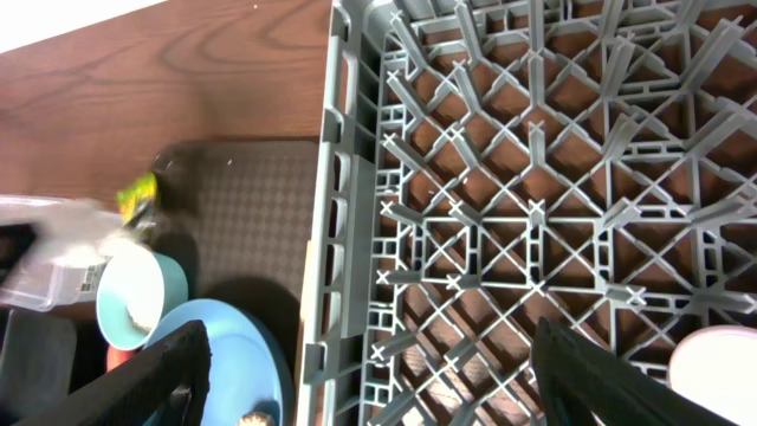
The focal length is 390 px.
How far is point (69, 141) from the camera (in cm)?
64.2
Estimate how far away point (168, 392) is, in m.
0.068
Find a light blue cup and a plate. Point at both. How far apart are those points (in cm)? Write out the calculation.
Light blue cup: pixel (143, 276), depth ≈ 48.4 cm
Plate: pixel (251, 378), depth ≈ 41.5 cm
Difference across the image ≈ 18.7 cm
Depth difference = 48.4 - 41.5 = 6.9 cm
Straight-line distance = √(difference across the image² + depth difference²) = √(18.7² + 6.9²) = 19.9 cm
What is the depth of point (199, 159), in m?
0.505
